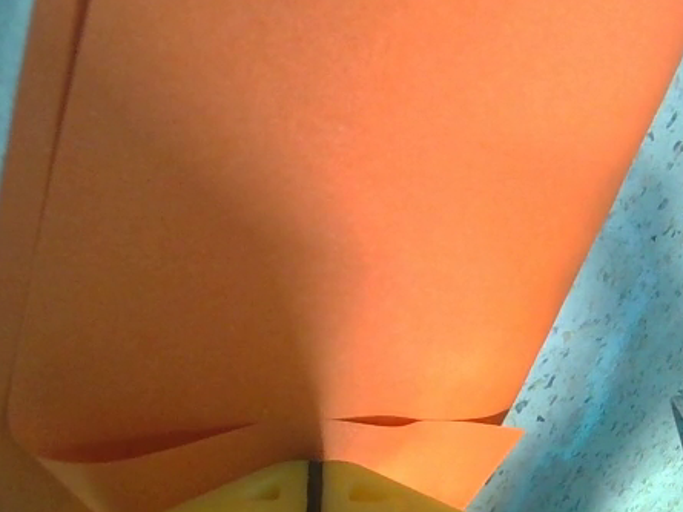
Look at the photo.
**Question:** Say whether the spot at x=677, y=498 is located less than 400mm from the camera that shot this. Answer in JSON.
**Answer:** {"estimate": true}

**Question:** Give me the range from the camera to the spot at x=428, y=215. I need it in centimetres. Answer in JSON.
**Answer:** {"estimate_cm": 8.7}

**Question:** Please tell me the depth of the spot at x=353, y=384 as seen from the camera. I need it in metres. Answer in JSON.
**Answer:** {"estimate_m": 0.091}

